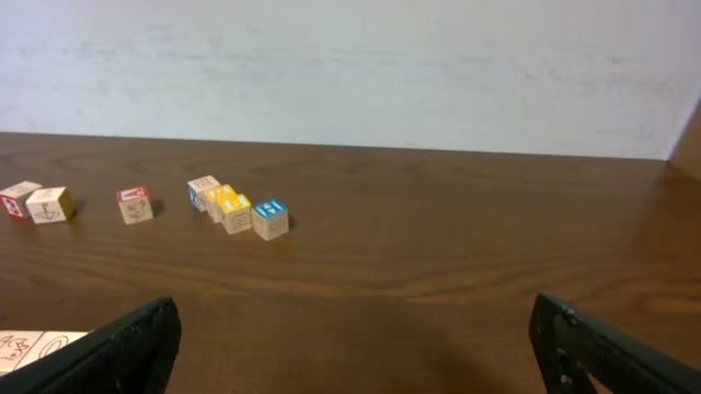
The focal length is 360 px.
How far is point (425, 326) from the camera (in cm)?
29.7
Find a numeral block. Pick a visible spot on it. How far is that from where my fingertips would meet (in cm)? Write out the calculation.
Where the fingertips would meet: pixel (346, 325), depth ≈ 9.5 cm
Numeral block: pixel (271, 217), depth ≈ 37.3 cm
Forward = object depth − fingertip depth = 37.3 − 9.5 = 27.8 cm
Right of the fingertips ≈ -8.0 cm
Down from the fingertips ≈ -1.2 cm
Distance = √(forward² + right² + down²) = √(27.8² + (-8.0)² + (-1.2)²) = 29.0 cm
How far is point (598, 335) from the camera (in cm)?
6.9
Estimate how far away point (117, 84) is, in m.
0.566
